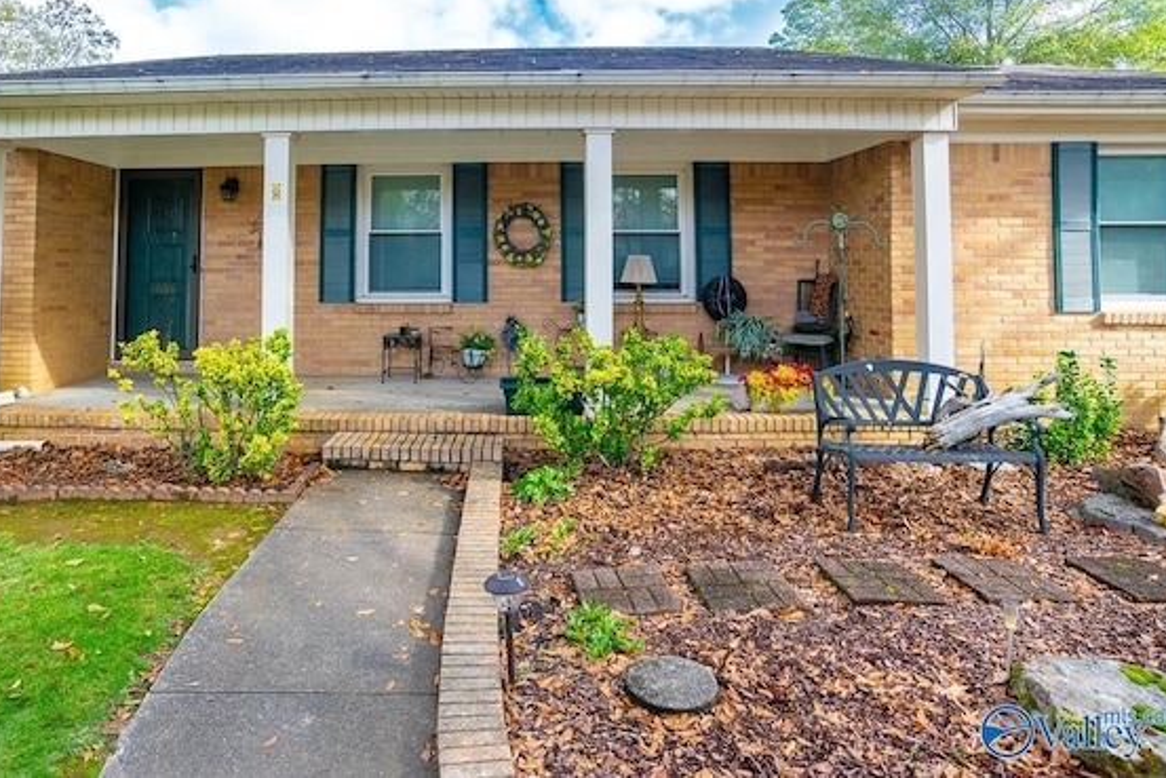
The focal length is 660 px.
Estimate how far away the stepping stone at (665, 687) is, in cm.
209.8
